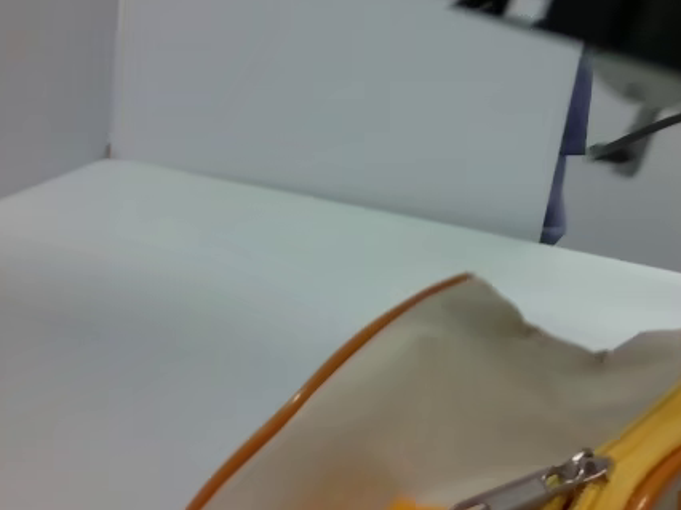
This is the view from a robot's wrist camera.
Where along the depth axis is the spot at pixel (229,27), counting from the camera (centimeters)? 86.9cm
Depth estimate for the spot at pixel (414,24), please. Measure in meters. 0.836m
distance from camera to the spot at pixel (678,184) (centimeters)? 203.1cm
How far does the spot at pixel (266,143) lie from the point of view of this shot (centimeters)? 89.1cm
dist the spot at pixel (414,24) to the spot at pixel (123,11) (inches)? 10.6in
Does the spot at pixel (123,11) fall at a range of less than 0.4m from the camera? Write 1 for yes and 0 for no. 0
